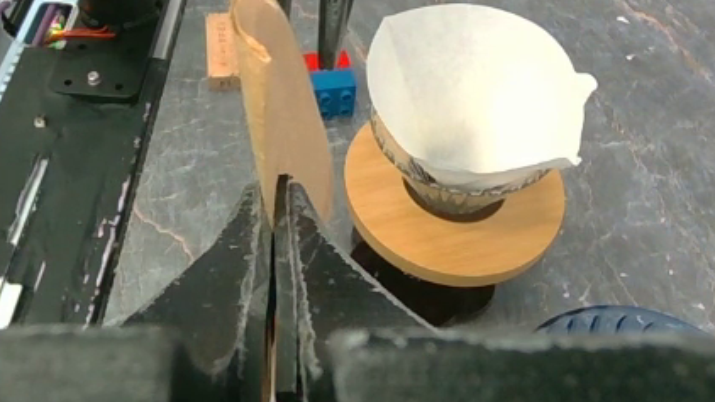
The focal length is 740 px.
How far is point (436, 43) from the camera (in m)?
0.37
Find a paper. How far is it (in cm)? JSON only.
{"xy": [478, 85], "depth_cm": 35.9}
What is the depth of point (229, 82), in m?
0.57
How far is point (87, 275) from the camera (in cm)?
46.5
